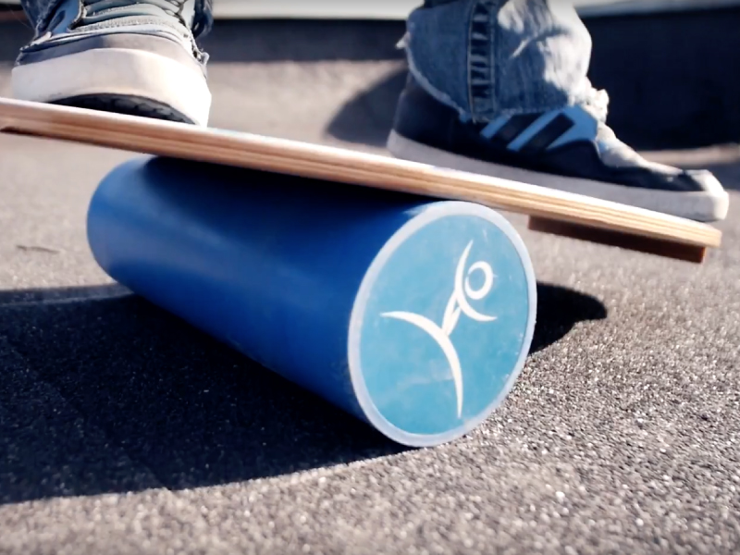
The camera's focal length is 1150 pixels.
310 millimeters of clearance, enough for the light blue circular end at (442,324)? yep
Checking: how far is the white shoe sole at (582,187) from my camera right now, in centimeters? I'd estimate 95.7 centimeters.
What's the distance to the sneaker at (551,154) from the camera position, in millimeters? Estimated at 948 millimeters.
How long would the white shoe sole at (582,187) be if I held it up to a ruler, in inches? 11.2 inches or so.
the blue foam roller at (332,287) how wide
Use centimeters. I'd say 12.8 centimeters.
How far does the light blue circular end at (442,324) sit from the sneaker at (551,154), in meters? 0.296 meters
